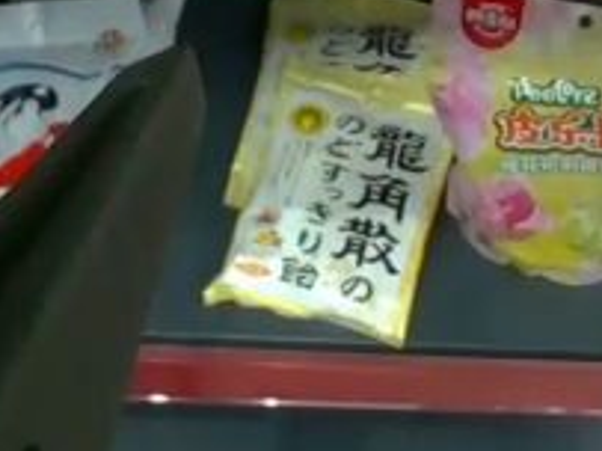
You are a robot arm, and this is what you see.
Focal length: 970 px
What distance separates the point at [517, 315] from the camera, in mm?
635
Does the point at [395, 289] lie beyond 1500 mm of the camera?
no
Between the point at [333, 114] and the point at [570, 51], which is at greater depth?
point at [333, 114]
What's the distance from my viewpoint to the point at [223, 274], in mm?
656
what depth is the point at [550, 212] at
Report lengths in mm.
587
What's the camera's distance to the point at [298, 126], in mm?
689
